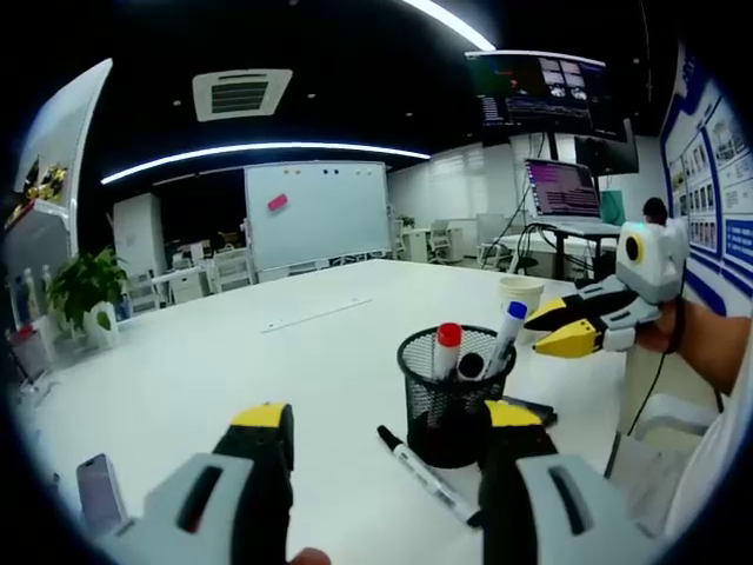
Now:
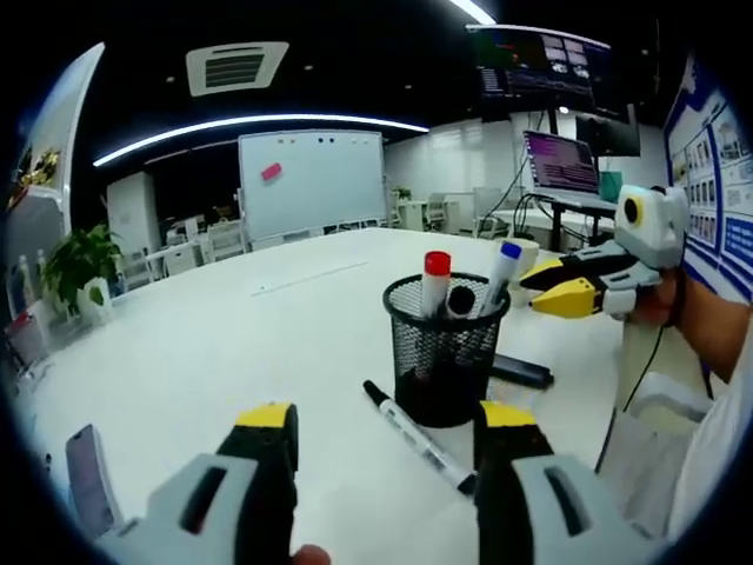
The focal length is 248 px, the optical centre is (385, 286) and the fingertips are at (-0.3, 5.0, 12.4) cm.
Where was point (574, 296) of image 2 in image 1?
[576, 338]
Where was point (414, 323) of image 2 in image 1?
[427, 384]
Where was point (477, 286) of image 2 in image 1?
[485, 341]
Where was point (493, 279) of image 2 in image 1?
[500, 336]
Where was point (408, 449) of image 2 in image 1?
[420, 489]
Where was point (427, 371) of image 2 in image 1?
[438, 420]
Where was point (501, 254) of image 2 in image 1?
[508, 315]
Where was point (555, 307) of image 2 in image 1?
[558, 349]
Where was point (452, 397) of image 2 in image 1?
[461, 441]
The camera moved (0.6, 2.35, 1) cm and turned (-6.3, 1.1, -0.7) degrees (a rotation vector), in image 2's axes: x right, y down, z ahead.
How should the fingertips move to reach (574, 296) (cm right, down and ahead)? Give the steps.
Same point in image 1: (576, 338)
Lens distortion: too large to triangulate
Estimated depth ~ 15.6 cm
Right of the camera ~ 15.2 cm
Down from the camera ~ 0.7 cm
From the fingertips = (right, down, depth) - fingertips = (15.2, 0.7, 15.6) - (-0.3, 5.0, 12.4) = (15.5, -4.3, 3.2) cm
Between the fingers? no
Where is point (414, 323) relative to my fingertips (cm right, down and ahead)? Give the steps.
Same point in image 1: (427, 384)
Lens distortion: too large to triangulate
Estimated depth ~ 13.7 cm
Right of the camera = (x - centre x) * depth / focal length = (414 - 385) * 13.7 / 248 = 1.6 cm
Down from the camera = (y - centre y) * depth / focal length = (323 - 286) * 13.7 / 248 = 2.0 cm
From the fingertips = (right, down, depth) - fingertips = (1.6, 2.0, 13.7) - (-0.3, 5.0, 12.4) = (1.9, -3.0, 1.3) cm
Between the fingers? no
